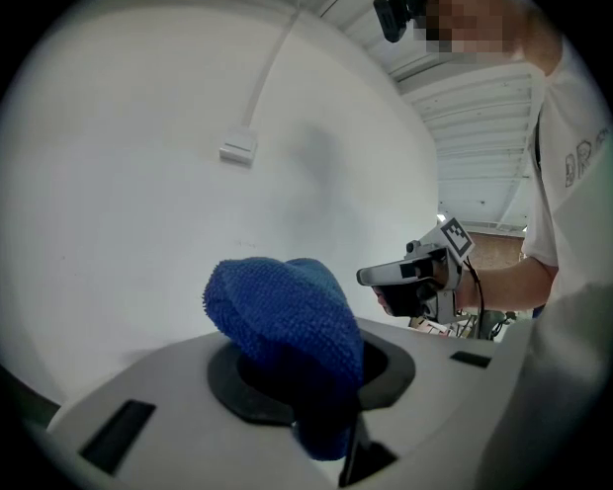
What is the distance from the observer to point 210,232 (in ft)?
1.121

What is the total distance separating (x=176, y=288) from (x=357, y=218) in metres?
0.676

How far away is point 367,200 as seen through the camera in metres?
0.636

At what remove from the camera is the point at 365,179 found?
0.615 m

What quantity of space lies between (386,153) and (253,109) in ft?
2.305

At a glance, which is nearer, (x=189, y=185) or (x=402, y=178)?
(x=189, y=185)

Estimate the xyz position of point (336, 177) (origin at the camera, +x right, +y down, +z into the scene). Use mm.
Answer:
(115, -257, 529)

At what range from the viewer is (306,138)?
442mm

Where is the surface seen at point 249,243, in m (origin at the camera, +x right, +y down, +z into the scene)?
(-0.159, -0.004, 0.401)

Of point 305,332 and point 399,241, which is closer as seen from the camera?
point 305,332

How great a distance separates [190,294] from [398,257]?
105.9 cm

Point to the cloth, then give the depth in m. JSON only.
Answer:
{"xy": [285, 309], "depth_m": 0.052}

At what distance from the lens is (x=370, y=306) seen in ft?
2.511

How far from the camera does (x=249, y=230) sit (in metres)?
0.396

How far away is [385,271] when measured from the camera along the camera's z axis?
0.183 metres

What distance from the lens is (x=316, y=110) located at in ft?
1.456

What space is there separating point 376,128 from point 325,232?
2.162ft

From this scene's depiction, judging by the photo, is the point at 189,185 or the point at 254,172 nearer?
the point at 189,185
